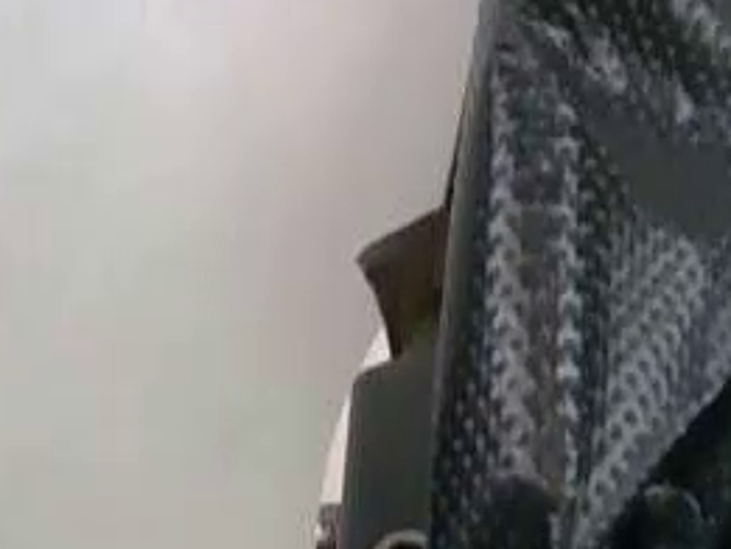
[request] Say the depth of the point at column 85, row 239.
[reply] 0.417 m
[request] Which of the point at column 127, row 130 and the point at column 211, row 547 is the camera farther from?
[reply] The point at column 211, row 547
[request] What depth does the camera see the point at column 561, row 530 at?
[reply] 0.082 m
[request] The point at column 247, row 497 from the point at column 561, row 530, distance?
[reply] 0.419 m
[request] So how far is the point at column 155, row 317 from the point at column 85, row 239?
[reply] 0.043 m
